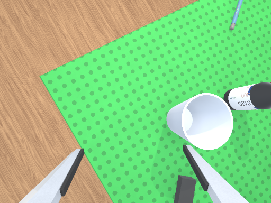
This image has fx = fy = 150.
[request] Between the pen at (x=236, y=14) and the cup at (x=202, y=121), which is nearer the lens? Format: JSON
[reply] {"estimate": "cup"}
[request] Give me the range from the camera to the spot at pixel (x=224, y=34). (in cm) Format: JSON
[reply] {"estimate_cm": 37.3}
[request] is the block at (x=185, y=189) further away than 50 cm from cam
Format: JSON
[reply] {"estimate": false}
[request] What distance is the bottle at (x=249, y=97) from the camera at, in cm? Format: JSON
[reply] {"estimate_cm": 29.0}
